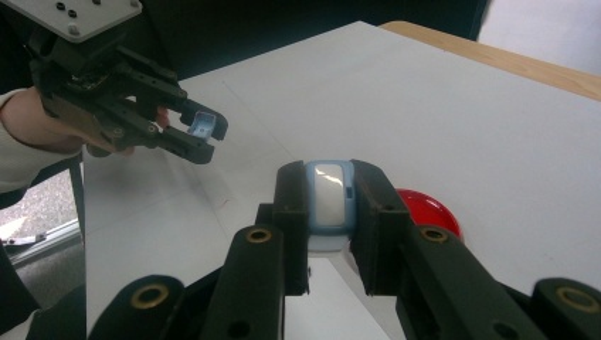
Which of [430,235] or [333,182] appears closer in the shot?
[430,235]

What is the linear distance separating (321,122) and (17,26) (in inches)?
10.15

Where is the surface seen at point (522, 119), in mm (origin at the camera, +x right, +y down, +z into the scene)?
(227, -51, 311)

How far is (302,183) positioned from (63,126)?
23.4 centimetres

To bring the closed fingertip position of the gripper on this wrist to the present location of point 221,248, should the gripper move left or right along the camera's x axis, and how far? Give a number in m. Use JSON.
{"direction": "left", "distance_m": 0.070}

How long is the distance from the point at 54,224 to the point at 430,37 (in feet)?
4.64

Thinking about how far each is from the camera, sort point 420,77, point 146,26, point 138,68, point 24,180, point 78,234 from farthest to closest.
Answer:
point 78,234 > point 146,26 > point 420,77 > point 24,180 > point 138,68

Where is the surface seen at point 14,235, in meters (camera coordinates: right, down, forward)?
(-1.083, 0.253, 1.164)

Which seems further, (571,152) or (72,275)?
(72,275)

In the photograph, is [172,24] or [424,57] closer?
[424,57]

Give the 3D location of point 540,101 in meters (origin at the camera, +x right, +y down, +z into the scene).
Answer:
(0.260, -0.074, 0.330)

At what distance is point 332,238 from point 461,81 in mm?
371

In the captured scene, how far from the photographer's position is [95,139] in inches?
9.03

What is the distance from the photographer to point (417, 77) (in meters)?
0.40

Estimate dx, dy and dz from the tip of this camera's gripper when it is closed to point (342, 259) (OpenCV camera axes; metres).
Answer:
(0.022, 0.058, 0.109)

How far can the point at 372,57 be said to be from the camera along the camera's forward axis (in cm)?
45.9

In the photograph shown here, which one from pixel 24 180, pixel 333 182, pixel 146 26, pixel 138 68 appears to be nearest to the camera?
pixel 333 182

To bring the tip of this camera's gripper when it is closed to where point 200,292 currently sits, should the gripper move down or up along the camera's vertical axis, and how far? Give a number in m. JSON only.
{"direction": "down", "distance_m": 0.019}

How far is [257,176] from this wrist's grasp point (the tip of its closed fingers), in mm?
192

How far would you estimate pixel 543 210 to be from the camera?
23.0 centimetres

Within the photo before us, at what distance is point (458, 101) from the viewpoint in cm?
34.9

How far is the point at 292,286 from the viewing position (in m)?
0.08

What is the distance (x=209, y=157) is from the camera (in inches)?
9.61

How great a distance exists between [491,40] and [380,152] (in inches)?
67.13

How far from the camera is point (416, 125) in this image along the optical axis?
1.072 ft

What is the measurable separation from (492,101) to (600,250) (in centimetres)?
18.9

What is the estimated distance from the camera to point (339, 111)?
0.36 m
